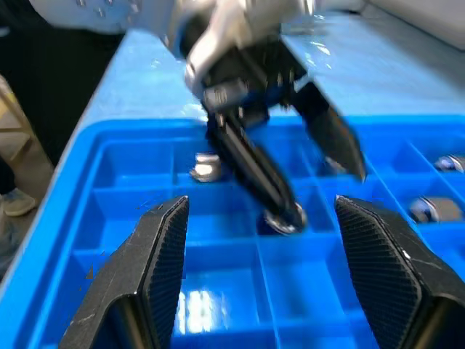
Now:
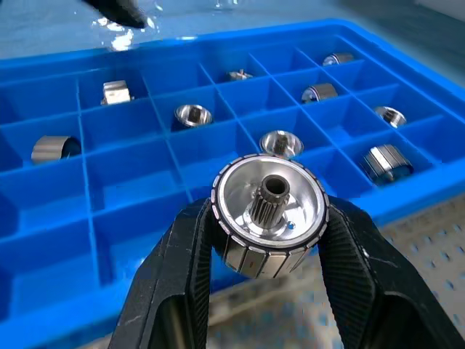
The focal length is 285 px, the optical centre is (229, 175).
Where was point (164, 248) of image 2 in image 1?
on the gripper
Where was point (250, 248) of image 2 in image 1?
moved
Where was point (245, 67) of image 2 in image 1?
hidden
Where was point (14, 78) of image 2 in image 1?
[116, 143]
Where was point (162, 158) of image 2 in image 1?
[245, 260]
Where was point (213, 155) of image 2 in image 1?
[301, 265]
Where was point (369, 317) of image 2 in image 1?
on the gripper
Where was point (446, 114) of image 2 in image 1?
out of view
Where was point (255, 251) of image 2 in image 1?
moved
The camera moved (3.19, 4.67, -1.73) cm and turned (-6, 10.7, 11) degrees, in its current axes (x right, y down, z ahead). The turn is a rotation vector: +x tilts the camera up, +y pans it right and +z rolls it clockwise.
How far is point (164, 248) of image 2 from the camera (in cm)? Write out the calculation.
Same point in image 1: it moves with the camera, so can't triangulate
Estimated depth ≈ 7.0 cm
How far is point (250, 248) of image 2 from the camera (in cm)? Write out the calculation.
Same point in image 1: it moved, so can't triangulate
Estimated depth ≈ 7.9 cm
